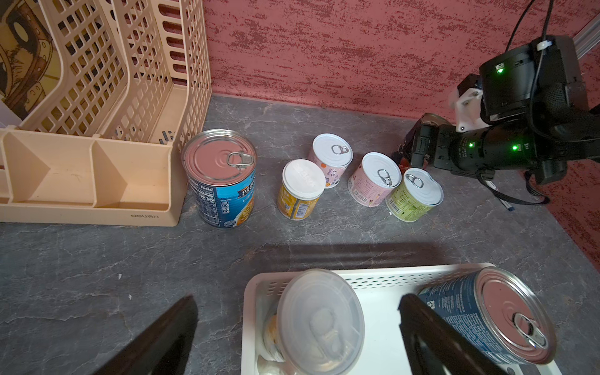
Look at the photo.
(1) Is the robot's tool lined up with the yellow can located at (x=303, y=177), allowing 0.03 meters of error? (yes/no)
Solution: no
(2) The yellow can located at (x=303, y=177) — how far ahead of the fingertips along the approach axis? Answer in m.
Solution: Looks like 0.221 meters.
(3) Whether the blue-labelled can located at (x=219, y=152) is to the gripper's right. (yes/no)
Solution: no
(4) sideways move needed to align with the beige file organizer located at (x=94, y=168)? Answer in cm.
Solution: Estimate: 24.0 centimeters to the left.
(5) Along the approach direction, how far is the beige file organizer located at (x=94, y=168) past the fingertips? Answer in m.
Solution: Estimated 0.169 meters.
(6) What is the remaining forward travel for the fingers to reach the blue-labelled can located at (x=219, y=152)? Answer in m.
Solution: The blue-labelled can located at (x=219, y=152) is 0.189 meters ahead.
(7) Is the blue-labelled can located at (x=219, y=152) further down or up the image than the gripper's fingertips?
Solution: The blue-labelled can located at (x=219, y=152) is further up in the image.
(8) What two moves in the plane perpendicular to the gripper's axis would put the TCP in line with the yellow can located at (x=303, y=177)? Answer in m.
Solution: Aligning the claw with the yellow can located at (x=303, y=177) in the end effector's frame takes 0.008 meters to the right and 0.042 meters down.
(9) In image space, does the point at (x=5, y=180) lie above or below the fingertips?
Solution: In the picture, the point at (x=5, y=180) is above the fingertips.
